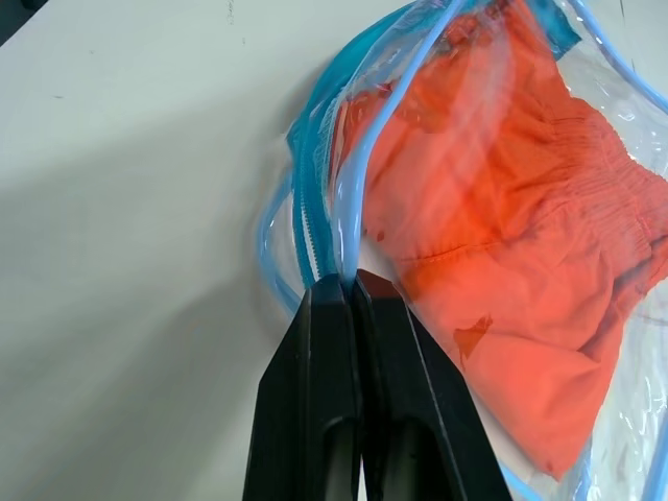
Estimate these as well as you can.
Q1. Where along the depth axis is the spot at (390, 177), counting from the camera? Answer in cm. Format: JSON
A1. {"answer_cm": 16.1}

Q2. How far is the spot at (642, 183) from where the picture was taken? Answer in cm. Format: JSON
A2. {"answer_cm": 22.6}

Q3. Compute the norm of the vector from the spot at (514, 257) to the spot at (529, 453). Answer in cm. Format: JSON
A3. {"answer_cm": 8.1}

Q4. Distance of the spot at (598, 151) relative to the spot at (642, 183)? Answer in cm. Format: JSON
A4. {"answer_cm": 3.4}

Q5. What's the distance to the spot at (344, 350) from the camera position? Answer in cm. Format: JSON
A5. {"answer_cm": 6.5}

